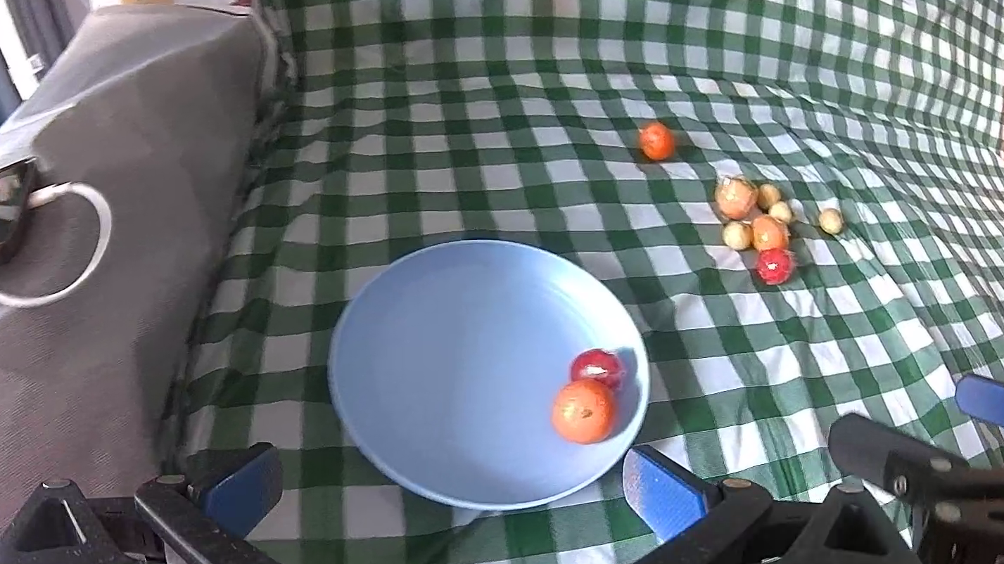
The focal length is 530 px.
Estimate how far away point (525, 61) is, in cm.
57.3
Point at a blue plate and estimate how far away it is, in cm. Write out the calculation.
Pixel: (416, 346)
Edges: (328, 360), (649, 391)
Span in the image = sqrt((649 - 328)^2 + (391 - 360)^2) = 322 px
Real span: about 19.3 cm
Distance = focal length * real span / span in the image = 530 * 19.3 / 322 = 31.8 cm
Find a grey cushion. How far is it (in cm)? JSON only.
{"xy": [161, 193], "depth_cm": 28.7}
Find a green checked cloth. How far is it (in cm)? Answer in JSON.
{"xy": [542, 65], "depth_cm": 57.0}
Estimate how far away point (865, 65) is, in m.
0.542
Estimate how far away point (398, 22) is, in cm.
53.3
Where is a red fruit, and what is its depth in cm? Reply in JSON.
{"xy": [599, 368], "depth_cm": 30.5}
